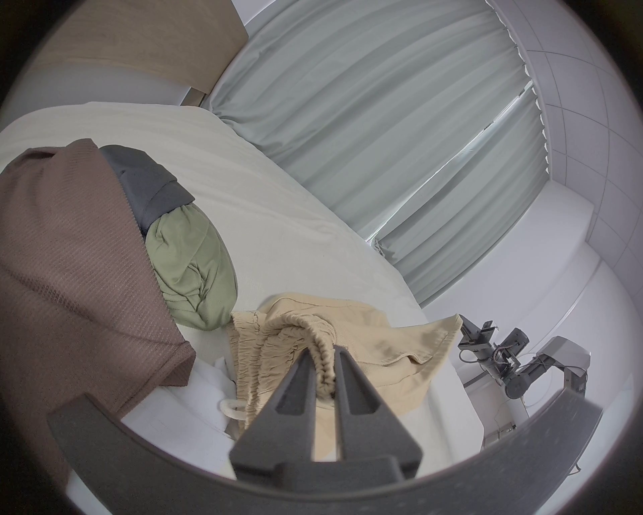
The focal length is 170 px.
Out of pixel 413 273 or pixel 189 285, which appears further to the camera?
pixel 413 273

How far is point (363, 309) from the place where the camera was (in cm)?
38.1

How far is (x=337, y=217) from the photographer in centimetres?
113.2

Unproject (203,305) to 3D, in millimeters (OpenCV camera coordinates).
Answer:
(-105, 42, 134)

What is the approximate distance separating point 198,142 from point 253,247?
38.9 centimetres

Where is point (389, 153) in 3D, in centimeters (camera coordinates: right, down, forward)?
(43.2, -66.8, 96.2)

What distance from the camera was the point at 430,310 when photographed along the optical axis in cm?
185.7

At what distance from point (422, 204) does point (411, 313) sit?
0.855 meters

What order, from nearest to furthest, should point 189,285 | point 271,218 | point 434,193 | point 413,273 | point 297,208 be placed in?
point 189,285 < point 271,218 < point 297,208 < point 434,193 < point 413,273

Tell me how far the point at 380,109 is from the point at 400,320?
1122mm

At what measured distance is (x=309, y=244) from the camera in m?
0.463

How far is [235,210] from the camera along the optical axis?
30.7cm

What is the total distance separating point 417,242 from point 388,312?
1.116 m

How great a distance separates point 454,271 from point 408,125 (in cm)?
160.8

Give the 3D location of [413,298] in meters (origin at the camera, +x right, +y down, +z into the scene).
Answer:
(0.723, 0.321, 1.246)

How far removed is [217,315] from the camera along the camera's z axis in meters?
0.143

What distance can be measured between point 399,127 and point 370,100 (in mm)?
238

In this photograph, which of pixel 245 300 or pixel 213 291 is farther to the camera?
pixel 245 300

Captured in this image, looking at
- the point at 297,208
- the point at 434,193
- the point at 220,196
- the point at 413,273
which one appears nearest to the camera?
the point at 220,196

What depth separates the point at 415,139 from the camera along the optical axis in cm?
90.8

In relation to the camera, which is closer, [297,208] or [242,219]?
[242,219]

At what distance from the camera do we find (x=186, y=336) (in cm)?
12.3

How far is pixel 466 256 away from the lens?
157.3cm
